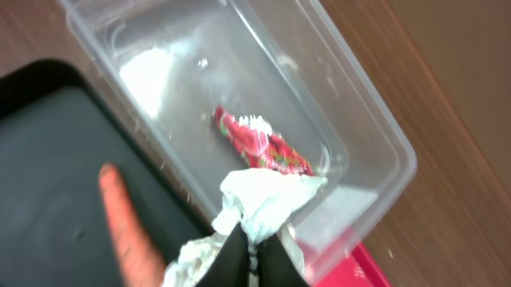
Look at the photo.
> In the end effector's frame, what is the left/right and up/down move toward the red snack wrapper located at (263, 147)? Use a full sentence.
The alignment correction needed for the red snack wrapper located at (263, 147) in the gripper's own frame is 0.8 centimetres to the right and 5.0 centimetres down.
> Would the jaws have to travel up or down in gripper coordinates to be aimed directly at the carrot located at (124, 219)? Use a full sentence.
In the gripper's frame, the vertical direction toward the carrot located at (124, 219) is down.
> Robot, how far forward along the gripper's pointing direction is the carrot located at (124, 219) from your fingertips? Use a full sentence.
Projected onto the approach axis, the distance from the fingertips to the carrot located at (124, 219) comes to 11.6 centimetres.
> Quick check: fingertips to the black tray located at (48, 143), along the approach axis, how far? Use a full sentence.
Ignoring sideways offset, the black tray located at (48, 143) is ahead of the fingertips along the gripper's pointing direction by 14.6 centimetres.
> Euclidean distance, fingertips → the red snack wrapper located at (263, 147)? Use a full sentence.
The separation between the fingertips and the red snack wrapper located at (263, 147) measures 17.8 centimetres.
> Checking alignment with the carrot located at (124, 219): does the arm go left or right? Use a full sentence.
To line up with the carrot located at (124, 219), the gripper must shift left.
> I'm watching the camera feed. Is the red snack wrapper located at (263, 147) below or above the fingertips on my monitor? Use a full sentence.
The red snack wrapper located at (263, 147) appears above the fingertips in the frame.
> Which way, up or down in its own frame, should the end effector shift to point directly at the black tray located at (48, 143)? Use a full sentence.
For pointing at the black tray located at (48, 143), the required vertical shift in the gripper frame is down.
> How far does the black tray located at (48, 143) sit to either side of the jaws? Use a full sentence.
Relative to the jaws, the side-to-side position of the black tray located at (48, 143) is 19.6 centimetres to the left.
